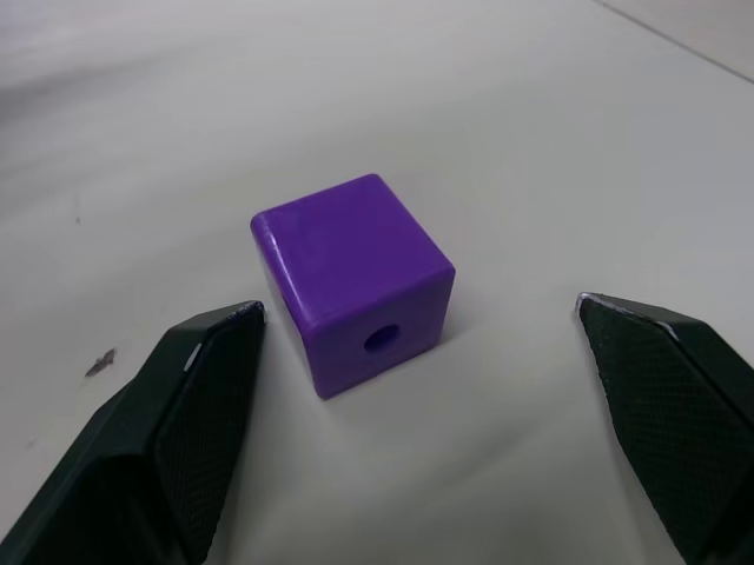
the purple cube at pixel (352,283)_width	3.0 centimeters
